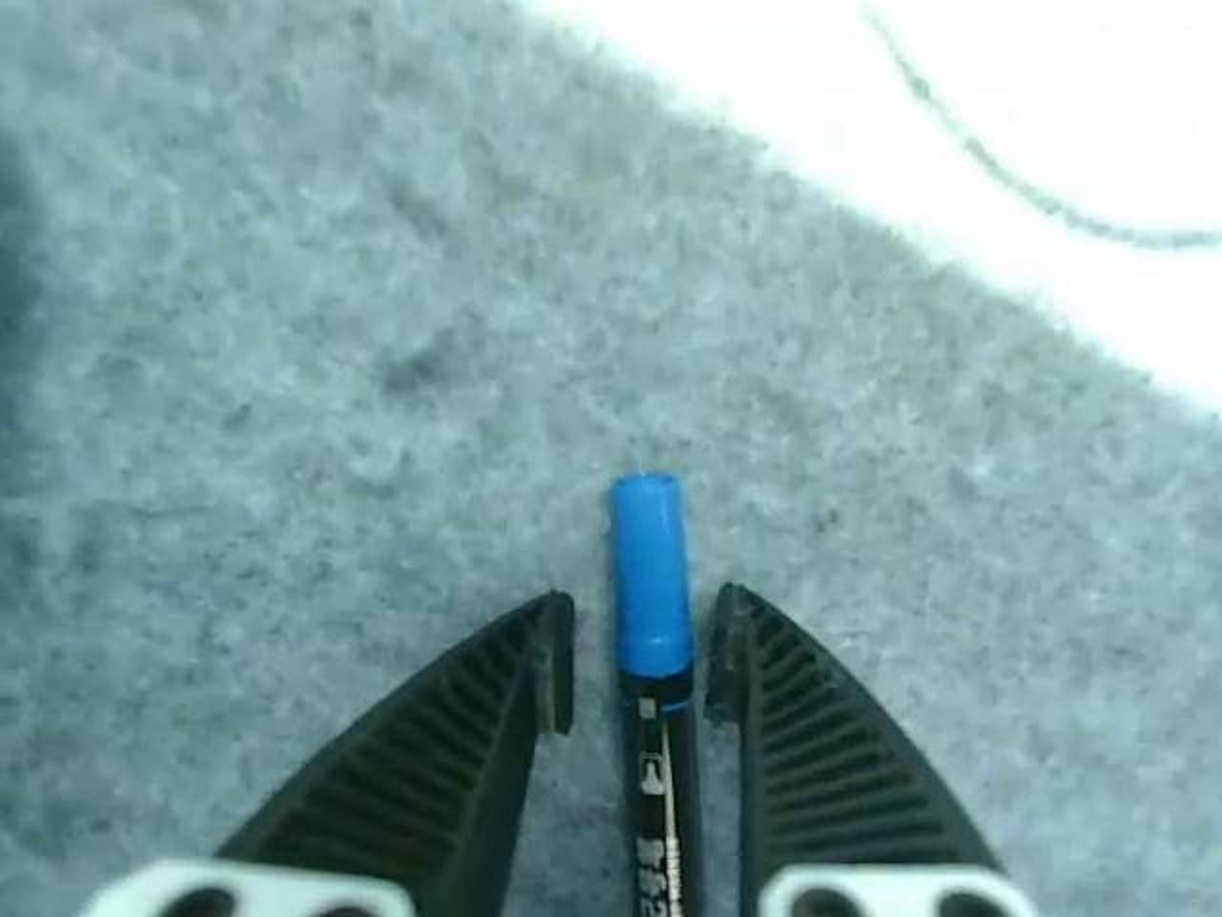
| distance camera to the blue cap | 0.11 m |
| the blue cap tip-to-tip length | 0.03 m |
